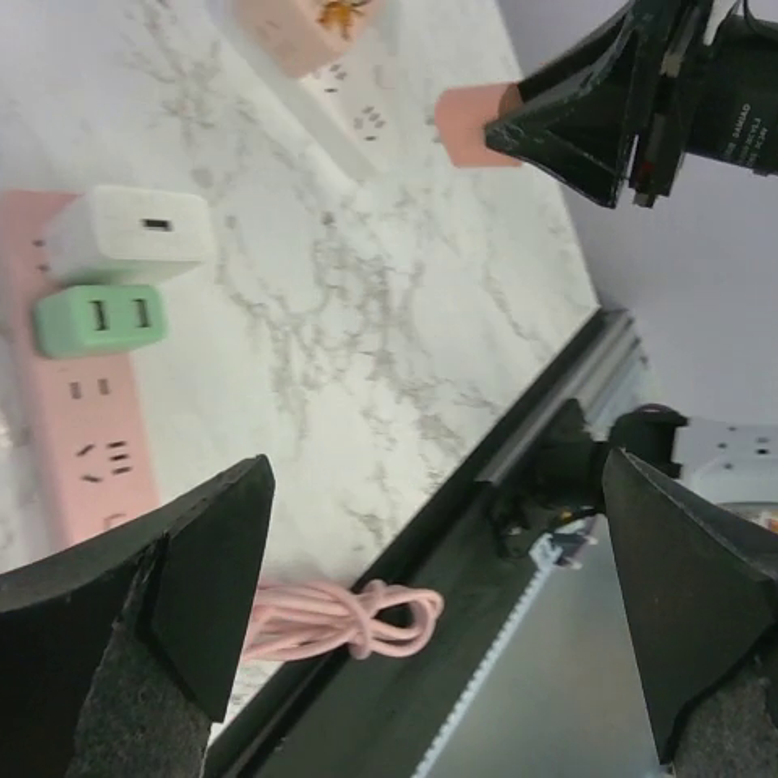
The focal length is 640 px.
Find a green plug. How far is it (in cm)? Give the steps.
Position in the image: (83, 320)
Opposite edges: (34, 326), (162, 311)
Apparent size = √((162 - 34)² + (326 - 311)²) = 129 px
Physical size ≈ 5.4 cm
Depth = focal length × physical size / apparent size = 640 × 5.4 / 129 = 26.8 cm
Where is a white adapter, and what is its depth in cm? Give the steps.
Position in the image: (119, 234)
Opposite edges: (44, 235), (213, 235)
Apparent size = 213 - 44 = 169 px
Physical size ≈ 7.3 cm
Depth = focal length × physical size / apparent size = 640 × 7.3 / 169 = 27.6 cm
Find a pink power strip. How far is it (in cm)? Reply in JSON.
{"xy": [83, 401], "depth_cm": 29.5}
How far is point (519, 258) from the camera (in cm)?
64.7
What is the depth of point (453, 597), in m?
0.52
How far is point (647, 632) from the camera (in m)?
0.12
